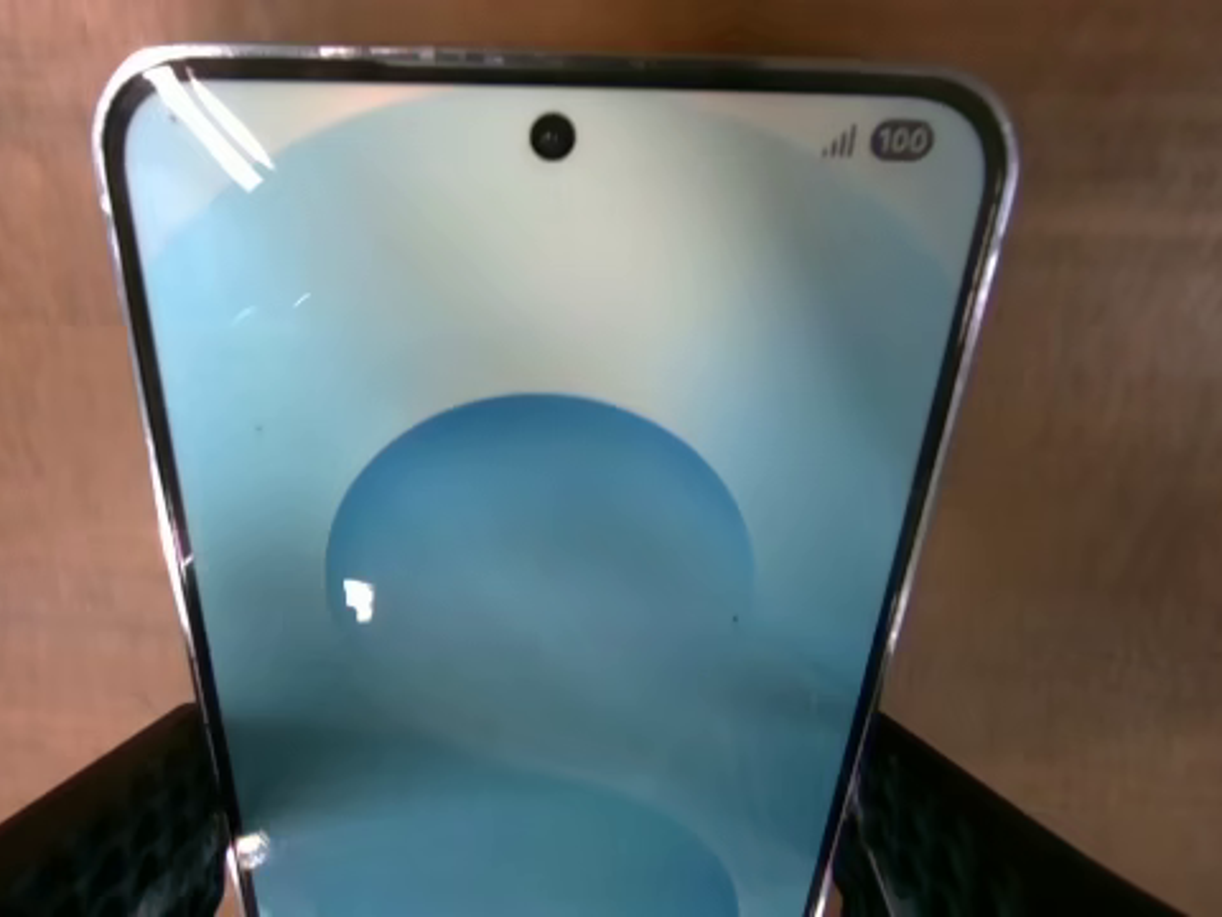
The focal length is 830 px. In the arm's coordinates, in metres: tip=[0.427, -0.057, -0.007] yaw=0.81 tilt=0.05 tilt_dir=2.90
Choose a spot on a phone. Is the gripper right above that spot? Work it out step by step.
Phone: pixel (553, 296)
Where the gripper would land: (528, 752)
Gap right in the picture: about 0.003 m
Gap up in the picture: about 0.055 m
Picture right, in the arm's axes = (cos(yaw), sin(yaw)) = (cos(0.81), sin(0.81)) = (0.689, 0.724)
Picture up, in the arm's axes = (-sin(yaw), cos(yaw)) = (-0.724, 0.689)
Move = gap right * picture right + gap up * picture up = 0.003 * (0.689, 0.724) + 0.055 * (-0.724, 0.689) = (-0.038, 0.040) m
New position = tip + move = (0.427, -0.057) + (-0.038, 0.040) = (0.389, -0.017) m
Length of the move = sqrt((-0.038)^2 + 0.040^2) = 0.055 m
Lined up (within 0.02 m)? 0.055 >= 0.02, so no
